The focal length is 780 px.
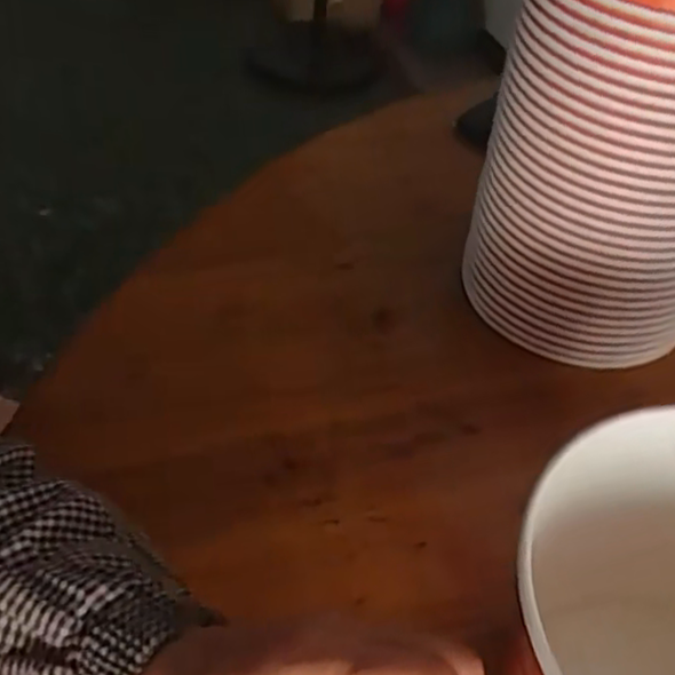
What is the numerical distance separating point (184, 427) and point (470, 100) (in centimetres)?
44.7

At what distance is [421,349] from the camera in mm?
512

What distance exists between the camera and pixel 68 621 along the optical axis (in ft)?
0.933

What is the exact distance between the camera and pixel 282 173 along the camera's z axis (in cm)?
62.6

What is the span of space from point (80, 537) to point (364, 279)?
0.923 ft

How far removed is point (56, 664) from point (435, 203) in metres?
0.431

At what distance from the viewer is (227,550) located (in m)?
0.411

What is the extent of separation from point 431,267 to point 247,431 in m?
0.192

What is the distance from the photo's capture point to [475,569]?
393mm

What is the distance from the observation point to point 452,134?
26.80 inches

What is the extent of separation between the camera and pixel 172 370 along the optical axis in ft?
1.600

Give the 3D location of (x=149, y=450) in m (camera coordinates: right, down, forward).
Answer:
(-0.102, 0.060, 0.443)

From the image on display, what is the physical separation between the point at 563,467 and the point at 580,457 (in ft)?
0.040

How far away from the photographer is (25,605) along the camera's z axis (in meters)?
0.291

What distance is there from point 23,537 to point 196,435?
140mm

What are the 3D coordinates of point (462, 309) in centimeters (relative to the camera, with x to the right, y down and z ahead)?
(8.8, -2.1, 53.7)

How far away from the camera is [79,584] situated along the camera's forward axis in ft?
0.965

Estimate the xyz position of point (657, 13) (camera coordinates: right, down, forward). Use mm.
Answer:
(145, -147, 337)
